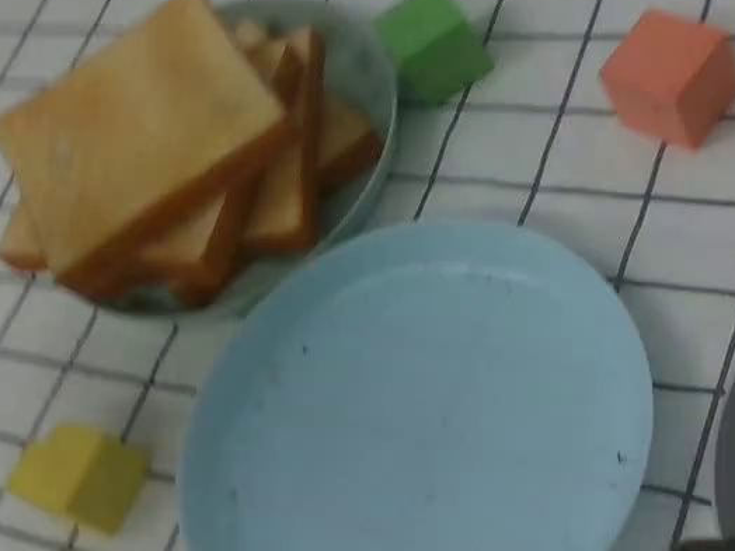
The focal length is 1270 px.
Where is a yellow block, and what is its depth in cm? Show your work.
Pixel: (83, 470)
Endpoints: (27, 447), (134, 501)
Span in the image = √((134 − 27)² + (501 − 447)²) = 120 px
Physical span ≈ 4.8 cm
Distance from the camera = focal length × physical span ÷ span in the image = 1270 × 4.8 ÷ 120 = 50.8 cm
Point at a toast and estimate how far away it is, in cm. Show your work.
Pixel: (114, 180)
Endpoints: (28, 222), (249, 63)
Span in the image = √((249 − 28)² + (222 − 63)²) = 272 px
Physical span ≈ 11.6 cm
Distance from the camera = focal length × physical span ÷ span in the image = 1270 × 11.6 ÷ 272 = 54.2 cm
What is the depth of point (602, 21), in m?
0.551
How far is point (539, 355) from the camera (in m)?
0.479
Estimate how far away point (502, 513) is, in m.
0.454
